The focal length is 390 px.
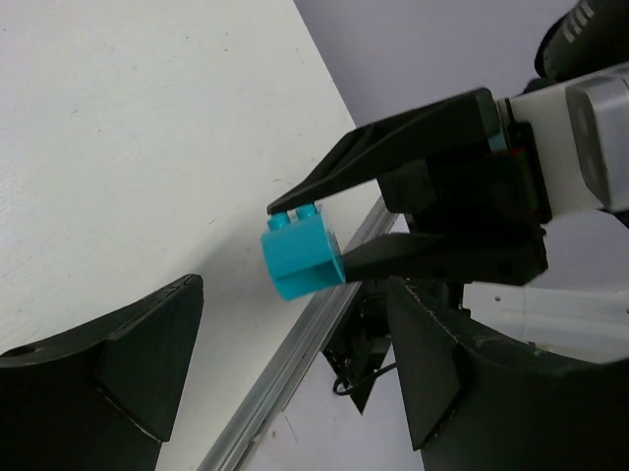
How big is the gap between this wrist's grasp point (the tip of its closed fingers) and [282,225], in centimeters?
5.4

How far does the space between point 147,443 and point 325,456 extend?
1.351ft

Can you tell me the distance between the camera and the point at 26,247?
10.58 inches

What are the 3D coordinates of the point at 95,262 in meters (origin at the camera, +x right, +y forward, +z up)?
(-0.166, 0.302, -0.018)

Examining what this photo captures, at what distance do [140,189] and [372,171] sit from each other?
0.233m

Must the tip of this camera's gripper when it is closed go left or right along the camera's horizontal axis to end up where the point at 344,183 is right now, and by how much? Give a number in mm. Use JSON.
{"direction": "right", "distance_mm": 24}

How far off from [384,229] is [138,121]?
1.399 feet

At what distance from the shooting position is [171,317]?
11.6 cm

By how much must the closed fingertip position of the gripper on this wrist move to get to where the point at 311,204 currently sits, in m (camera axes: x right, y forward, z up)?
(0.007, 0.050, 0.035)

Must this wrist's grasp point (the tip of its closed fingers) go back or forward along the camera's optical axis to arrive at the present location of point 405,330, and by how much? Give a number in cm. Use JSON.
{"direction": "back", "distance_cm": 2.9}

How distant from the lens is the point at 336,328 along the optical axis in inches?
19.76

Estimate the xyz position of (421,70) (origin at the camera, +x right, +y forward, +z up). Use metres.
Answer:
(0.177, 0.597, 0.264)

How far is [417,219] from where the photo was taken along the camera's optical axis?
237 millimetres

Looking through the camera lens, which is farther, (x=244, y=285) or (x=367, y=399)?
(x=367, y=399)

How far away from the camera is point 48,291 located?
10.82 inches

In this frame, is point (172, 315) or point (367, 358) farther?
point (367, 358)

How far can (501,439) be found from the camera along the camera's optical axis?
63mm

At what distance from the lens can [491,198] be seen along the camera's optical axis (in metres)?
0.184

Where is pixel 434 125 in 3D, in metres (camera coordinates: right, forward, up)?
(0.057, 0.171, 0.051)

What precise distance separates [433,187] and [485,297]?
271 millimetres

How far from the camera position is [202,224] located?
15.10 inches

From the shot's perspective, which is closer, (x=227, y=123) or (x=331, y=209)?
(x=227, y=123)

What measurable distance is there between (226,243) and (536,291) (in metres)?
0.343

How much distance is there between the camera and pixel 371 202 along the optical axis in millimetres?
639

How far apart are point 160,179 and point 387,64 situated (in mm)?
431

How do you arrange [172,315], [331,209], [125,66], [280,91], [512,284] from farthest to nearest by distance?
[331,209], [280,91], [125,66], [512,284], [172,315]

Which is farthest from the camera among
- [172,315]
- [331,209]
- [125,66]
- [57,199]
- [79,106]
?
[331,209]
